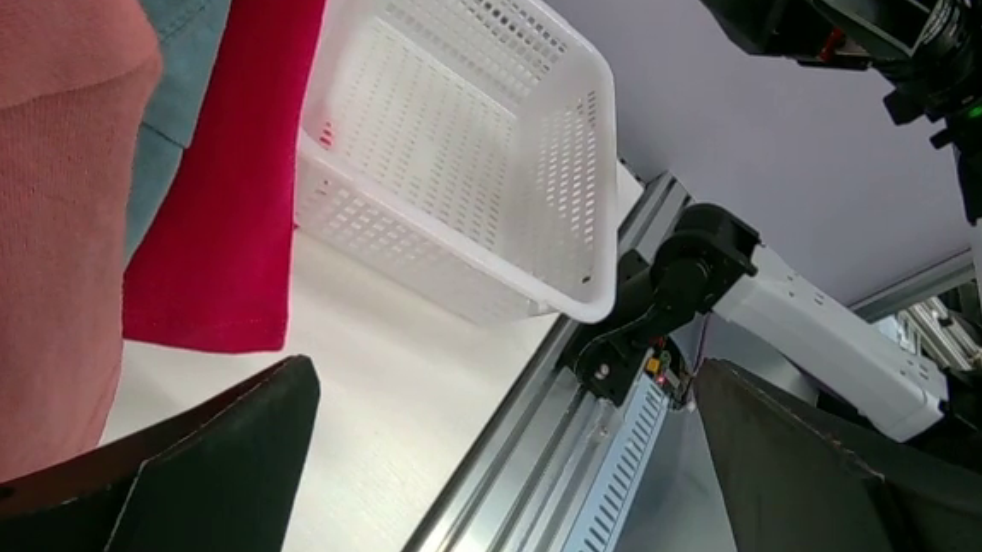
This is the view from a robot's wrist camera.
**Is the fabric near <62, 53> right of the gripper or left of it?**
left

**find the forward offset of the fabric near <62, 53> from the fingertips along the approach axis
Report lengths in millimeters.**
about 17 mm

